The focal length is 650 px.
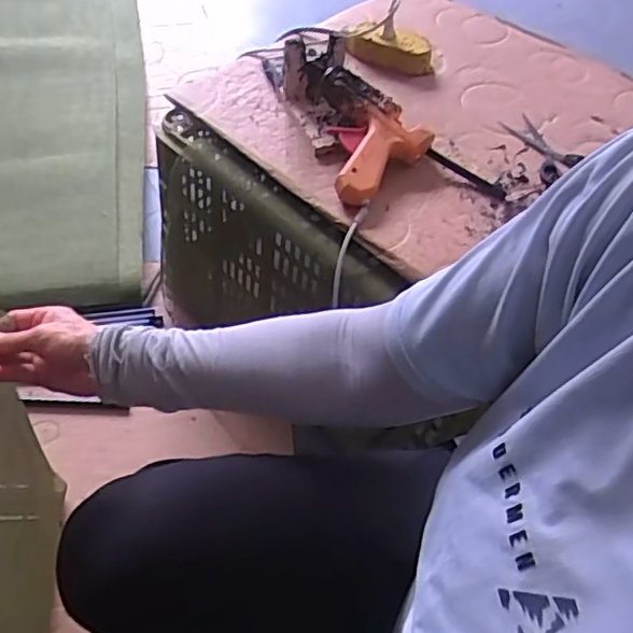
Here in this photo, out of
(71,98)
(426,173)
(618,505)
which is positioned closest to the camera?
(618,505)

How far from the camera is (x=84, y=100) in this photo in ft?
4.27

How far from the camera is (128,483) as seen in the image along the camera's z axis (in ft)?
1.51

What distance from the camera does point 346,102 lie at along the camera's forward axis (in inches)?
31.54

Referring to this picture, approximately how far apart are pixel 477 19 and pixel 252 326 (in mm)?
793

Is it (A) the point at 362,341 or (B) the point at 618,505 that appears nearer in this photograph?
(B) the point at 618,505

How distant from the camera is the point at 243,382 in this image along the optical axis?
507mm

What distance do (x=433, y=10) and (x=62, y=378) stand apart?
33.74 inches

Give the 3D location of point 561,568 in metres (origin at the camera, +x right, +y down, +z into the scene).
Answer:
(0.108, 0.112, 0.289)

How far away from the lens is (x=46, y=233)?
3.489 ft

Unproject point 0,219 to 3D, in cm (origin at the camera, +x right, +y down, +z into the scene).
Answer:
(-53.3, -16.4, 110.3)

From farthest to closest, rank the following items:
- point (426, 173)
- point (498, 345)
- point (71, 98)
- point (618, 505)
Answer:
point (71, 98) > point (426, 173) > point (498, 345) > point (618, 505)

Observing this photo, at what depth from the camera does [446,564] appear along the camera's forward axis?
35.7 cm

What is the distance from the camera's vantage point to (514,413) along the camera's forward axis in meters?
0.36

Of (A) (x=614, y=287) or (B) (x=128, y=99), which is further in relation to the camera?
(B) (x=128, y=99)

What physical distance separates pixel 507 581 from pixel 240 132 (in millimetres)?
653

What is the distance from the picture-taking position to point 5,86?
130.4 cm

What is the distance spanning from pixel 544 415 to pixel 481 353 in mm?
66

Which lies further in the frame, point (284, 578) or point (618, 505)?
point (284, 578)

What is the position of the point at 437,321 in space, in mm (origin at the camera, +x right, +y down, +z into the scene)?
(71, 3, 386)

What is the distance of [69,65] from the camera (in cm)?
136.5

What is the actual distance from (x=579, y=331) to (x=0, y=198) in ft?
3.56

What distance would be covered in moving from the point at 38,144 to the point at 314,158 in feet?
2.11
